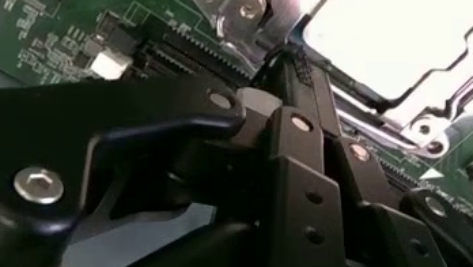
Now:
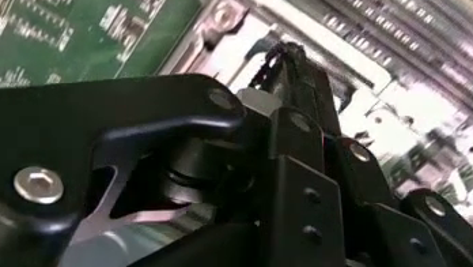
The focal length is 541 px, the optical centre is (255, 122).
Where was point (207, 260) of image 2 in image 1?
on the gripper
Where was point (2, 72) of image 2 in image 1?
out of view
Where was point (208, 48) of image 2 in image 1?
out of view
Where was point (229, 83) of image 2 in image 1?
out of view
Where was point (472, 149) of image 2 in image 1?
out of view
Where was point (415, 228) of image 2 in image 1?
on the gripper
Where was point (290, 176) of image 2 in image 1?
on the gripper
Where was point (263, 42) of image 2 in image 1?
out of view
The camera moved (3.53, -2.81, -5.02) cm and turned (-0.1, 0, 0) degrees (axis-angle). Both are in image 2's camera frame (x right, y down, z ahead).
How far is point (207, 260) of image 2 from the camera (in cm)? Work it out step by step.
In image 1: it moves with the camera, so can't triangulate
Estimated depth ~ 8.1 cm
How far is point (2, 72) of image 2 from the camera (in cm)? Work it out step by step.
In image 1: out of view, so can't triangulate
Estimated depth ~ 20.7 cm
